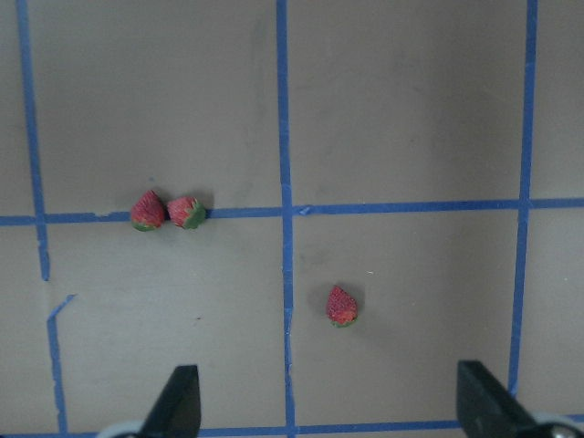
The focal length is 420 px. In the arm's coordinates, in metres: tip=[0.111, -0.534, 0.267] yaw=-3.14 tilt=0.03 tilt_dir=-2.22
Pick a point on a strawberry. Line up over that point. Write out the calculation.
Strawberry: at (341, 305)
Going straight down, the gripper lands at: (303, 256)
Error right in the image: about 0.035 m
Error up in the image: about -0.045 m
Image right, in the arm's axes = (cos(yaw), sin(yaw)) = (cos(-3.14), sin(-3.14)) = (-1.000, -0.002)
Image up, in the arm's axes = (-sin(yaw), cos(yaw)) = (0.002, -1.000)
Move = error right * image right + error up * image up = 0.035 * (-1.000, -0.002) + (-0.045) * (0.002, -1.000) = (-0.035, 0.045) m
Target = tip + move = (0.111, -0.534) + (-0.035, 0.045) = (0.076, -0.489) m
Distance to move = sqrt((-0.035)^2 + 0.045^2) = 0.057 m
Already lined up (within 0.02 m)? 0.057 >= 0.02, so no
